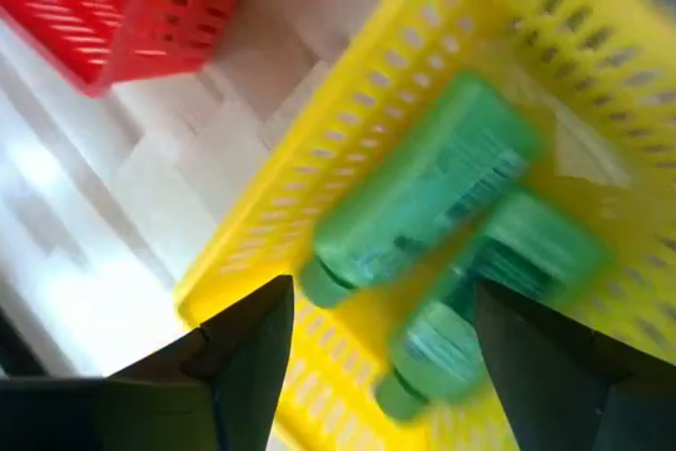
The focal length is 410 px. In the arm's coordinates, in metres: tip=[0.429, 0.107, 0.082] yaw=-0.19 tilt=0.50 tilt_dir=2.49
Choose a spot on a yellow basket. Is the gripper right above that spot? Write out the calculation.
Yellow basket: at (654, 271)
Where the gripper would land: (443, 260)
Offset right in the image ≈ 0.068 m
Offset up in the image ≈ 0.003 m
Image right, in the arm's axes = (cos(yaw), sin(yaw)) = (cos(-0.19), sin(-0.19)) = (0.982, -0.189)
Image up, in the arm's axes = (-sin(yaw), cos(yaw)) = (0.189, 0.982)
Move = offset right × image right + offset up × image up = 0.068 × (0.982, -0.189) + 0.003 × (0.189, 0.982) = (0.067, -0.010) m
Goal = tip + move = (0.429, 0.107) + (0.067, -0.010) = (0.496, 0.097) m
Length of the move = √(0.067² + (-0.010)²) = 0.068 m
Lined up (within 0.02 m)? 0.068 ≥ 0.02, so no
